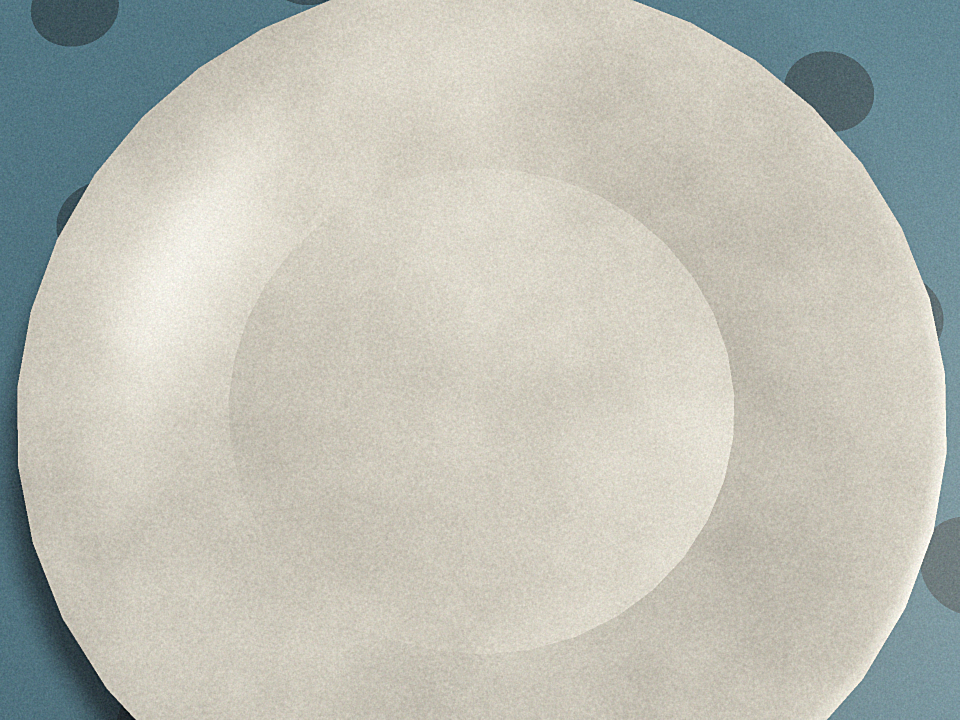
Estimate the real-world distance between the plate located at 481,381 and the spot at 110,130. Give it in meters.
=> About 0.10 metres.
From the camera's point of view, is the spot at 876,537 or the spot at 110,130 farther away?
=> The spot at 110,130.
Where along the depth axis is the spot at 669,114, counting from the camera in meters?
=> About 0.32 metres.
